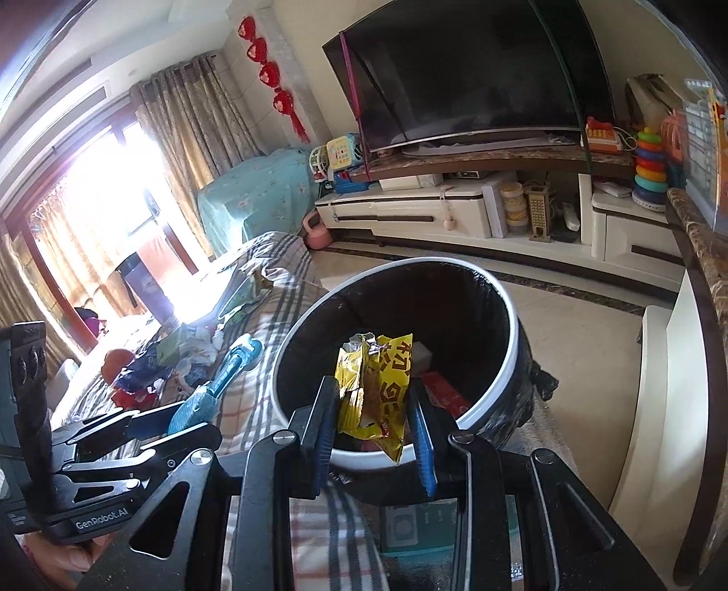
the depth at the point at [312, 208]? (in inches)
The z-distance from the camera to the point at [312, 208] is 69.1 inches.
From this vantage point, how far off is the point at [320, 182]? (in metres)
The point at [320, 182] appears at a camera distance of 1.698 metres.
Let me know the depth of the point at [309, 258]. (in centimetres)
The range from the camera to the point at [309, 258] is 77.9 centimetres.
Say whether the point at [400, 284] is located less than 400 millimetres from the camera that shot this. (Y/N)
Y
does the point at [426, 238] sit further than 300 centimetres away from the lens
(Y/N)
N
